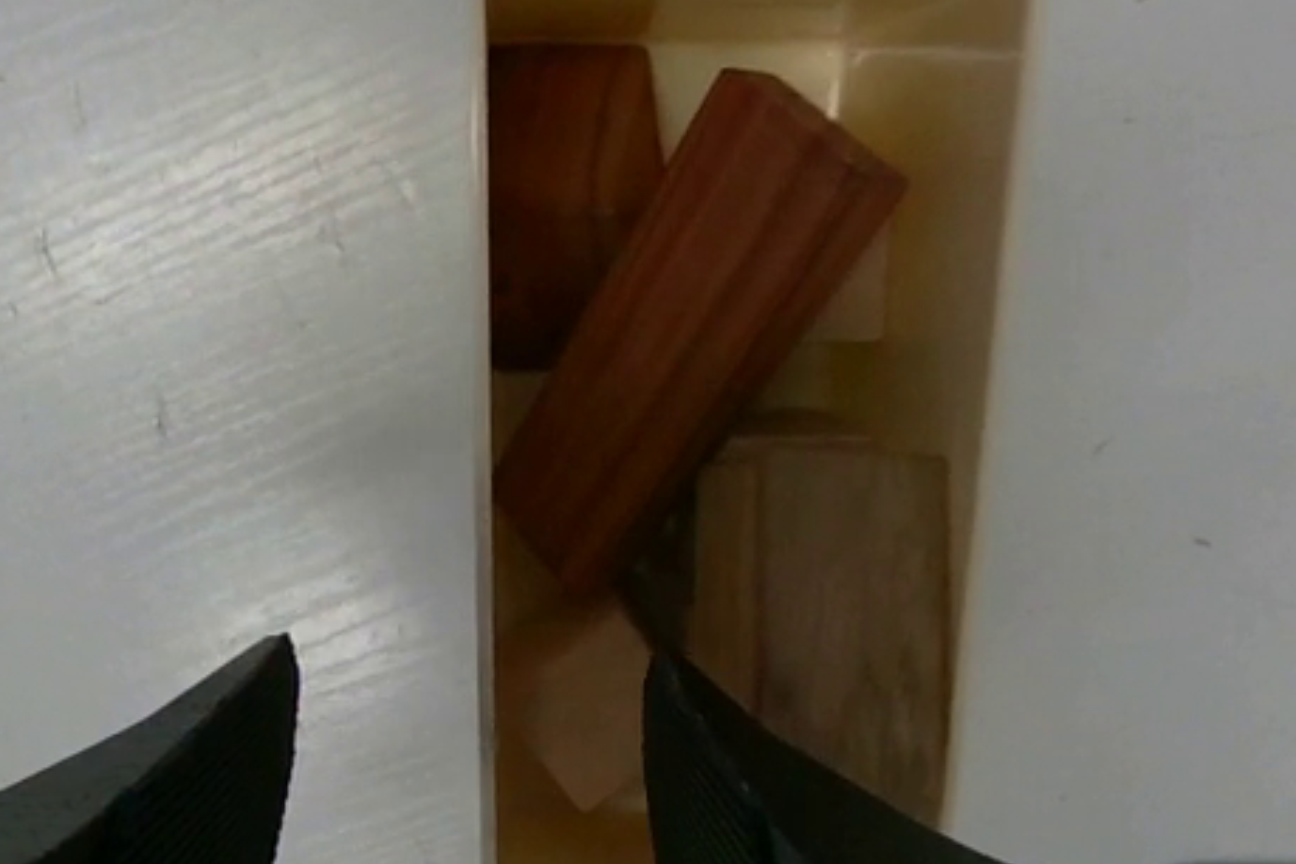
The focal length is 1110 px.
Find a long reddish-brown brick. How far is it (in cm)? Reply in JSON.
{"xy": [772, 201], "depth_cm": 15.9}
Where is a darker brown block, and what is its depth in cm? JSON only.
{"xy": [571, 108], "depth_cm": 18.9}
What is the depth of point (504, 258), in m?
0.195
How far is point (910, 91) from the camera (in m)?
0.176
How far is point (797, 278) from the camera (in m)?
0.162
